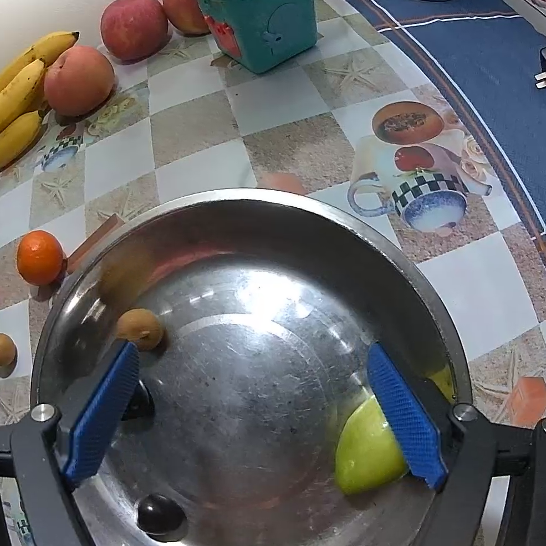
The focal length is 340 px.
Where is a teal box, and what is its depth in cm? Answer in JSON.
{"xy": [269, 16], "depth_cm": 20.6}
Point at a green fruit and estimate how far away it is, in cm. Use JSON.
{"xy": [363, 460], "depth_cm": 11.8}
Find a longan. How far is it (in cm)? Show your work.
Position in the image: (140, 330)
Edge pixels: (119, 317), (163, 339)
Span in the image = √((163 - 119)² + (339 - 317)²) = 49 px
True span ≈ 2.8 cm
Depth = focal length · true span / span in the image = 340 · 2.8 / 49 = 19.4 cm
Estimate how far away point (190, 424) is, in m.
0.17
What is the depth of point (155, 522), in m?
0.14
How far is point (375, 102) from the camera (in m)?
0.22
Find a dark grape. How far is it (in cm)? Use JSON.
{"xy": [159, 513], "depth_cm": 13.9}
